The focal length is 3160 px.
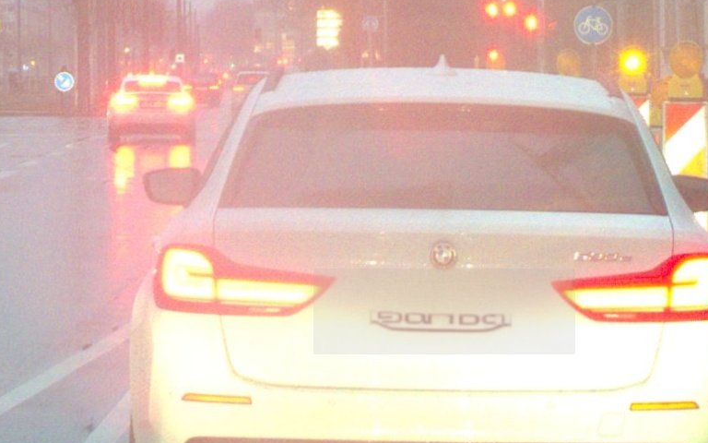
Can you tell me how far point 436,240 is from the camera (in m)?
8.32

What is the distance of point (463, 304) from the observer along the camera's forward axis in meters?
8.28

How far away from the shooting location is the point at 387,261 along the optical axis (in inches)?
326

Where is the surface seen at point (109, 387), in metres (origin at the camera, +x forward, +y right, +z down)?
(8.34, -0.64, 0.43)

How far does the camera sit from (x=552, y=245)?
27.2 feet

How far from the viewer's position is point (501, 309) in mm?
8299

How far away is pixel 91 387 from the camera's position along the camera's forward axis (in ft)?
27.2

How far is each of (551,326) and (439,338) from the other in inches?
12.1

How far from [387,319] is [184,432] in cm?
61

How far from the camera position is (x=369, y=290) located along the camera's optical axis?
8.29m

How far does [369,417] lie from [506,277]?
51 cm

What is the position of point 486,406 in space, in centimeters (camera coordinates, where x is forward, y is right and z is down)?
(828, 35, 48)

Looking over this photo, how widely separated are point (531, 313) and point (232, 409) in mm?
818

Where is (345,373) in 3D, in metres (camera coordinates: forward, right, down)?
(8.30, -0.02, 0.39)

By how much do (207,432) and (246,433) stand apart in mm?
100

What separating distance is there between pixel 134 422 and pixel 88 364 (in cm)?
20

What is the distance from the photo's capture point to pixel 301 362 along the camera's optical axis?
8281mm

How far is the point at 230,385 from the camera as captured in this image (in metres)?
8.32
